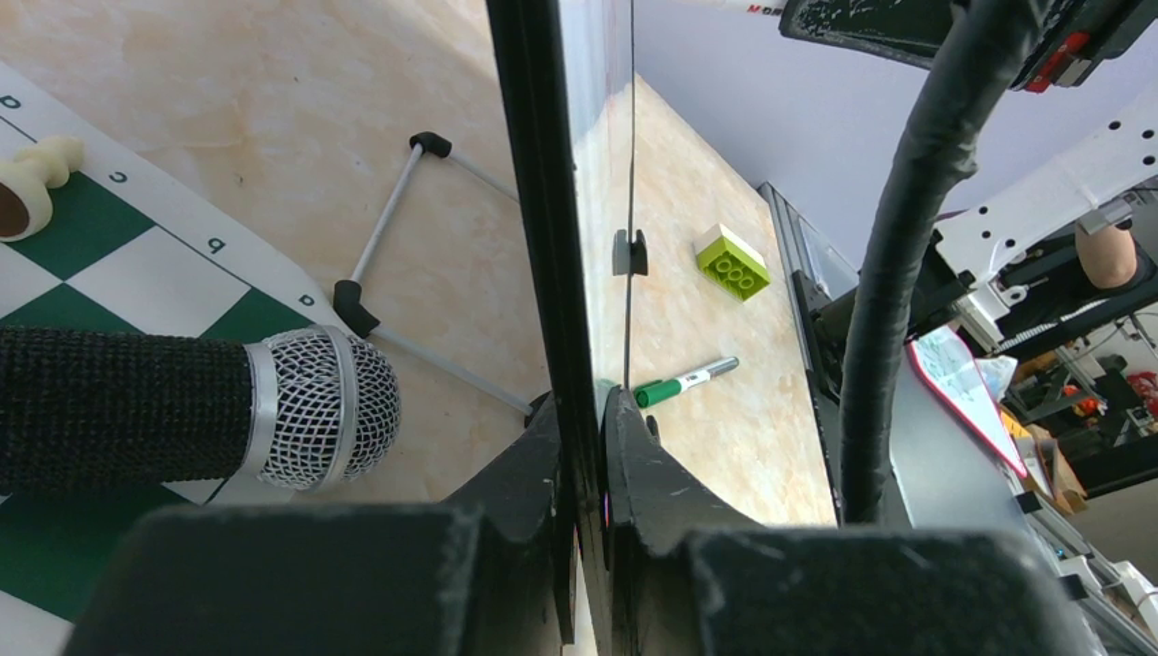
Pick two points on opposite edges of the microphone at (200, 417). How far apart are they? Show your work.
Physical size: about 3.7 cm
Endpoints: (200, 339), (200, 479)
Apparent size = 479 - 339 = 140 px
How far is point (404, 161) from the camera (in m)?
0.32
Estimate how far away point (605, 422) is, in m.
0.11
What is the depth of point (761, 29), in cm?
74.2
